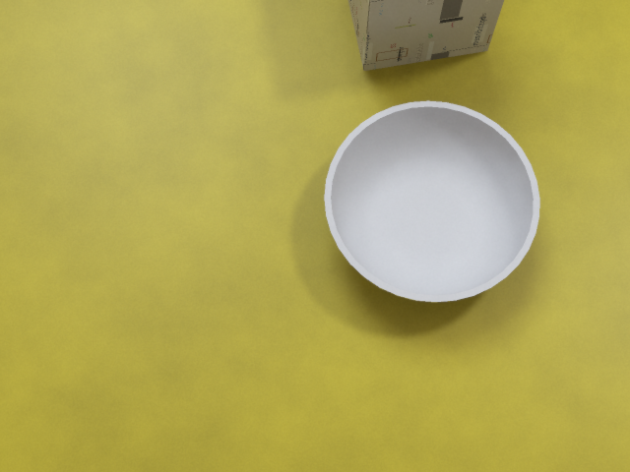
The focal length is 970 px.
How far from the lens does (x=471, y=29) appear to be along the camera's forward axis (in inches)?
18.80

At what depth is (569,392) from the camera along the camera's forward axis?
1.459 ft

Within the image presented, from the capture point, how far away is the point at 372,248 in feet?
1.511

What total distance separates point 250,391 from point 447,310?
0.100m

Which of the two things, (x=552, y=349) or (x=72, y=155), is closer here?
(x=552, y=349)

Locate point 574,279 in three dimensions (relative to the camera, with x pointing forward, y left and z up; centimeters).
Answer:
(46.2, -12.4, -2.1)

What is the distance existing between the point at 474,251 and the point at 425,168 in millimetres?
48

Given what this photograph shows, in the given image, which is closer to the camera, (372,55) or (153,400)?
(153,400)

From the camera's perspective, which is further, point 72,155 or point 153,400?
point 72,155

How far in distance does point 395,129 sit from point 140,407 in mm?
178

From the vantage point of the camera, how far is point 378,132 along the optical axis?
465mm

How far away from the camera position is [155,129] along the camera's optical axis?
488 mm

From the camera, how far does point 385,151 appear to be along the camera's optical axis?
0.472 m

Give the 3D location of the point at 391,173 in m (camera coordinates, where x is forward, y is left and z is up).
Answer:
(0.475, -0.037, 0.031)

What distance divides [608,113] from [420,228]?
0.116m

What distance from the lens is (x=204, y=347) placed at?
1.482ft

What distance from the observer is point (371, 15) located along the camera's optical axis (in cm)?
44.8

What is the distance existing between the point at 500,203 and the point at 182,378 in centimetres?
17.2

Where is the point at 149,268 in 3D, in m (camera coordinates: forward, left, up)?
(0.464, 0.079, -0.016)

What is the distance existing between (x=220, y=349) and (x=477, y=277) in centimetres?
12.4

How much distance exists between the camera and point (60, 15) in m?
0.510
